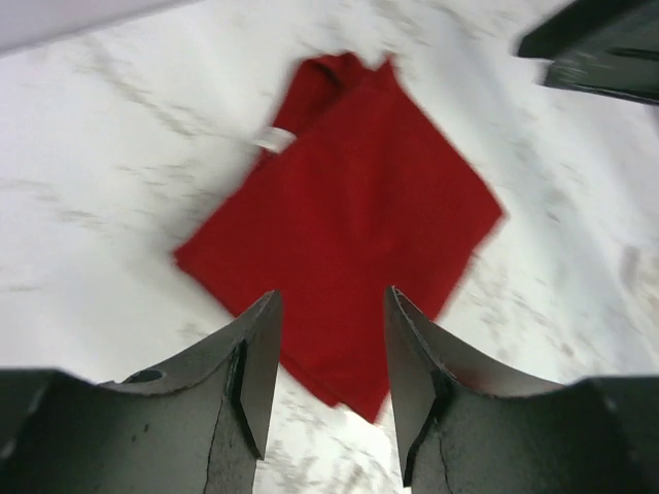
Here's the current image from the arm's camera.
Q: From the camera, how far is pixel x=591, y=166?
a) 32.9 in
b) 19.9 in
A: b
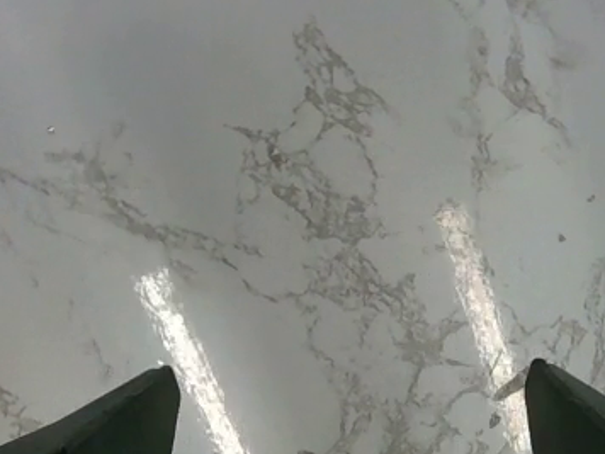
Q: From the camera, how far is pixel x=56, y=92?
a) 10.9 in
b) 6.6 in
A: a
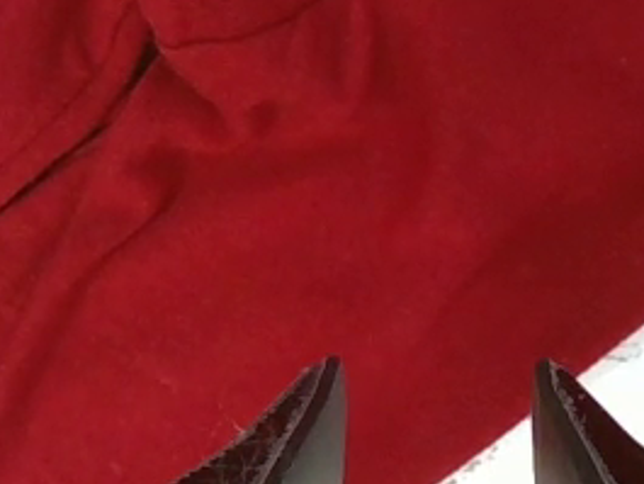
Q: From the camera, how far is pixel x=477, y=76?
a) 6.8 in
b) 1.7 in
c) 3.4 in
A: a
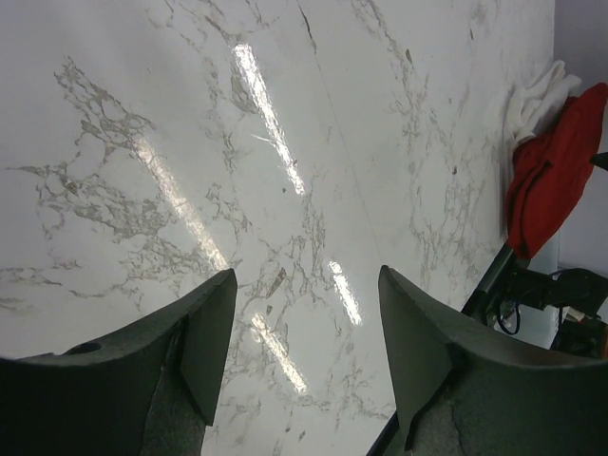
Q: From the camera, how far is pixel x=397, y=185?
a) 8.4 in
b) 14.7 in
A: b
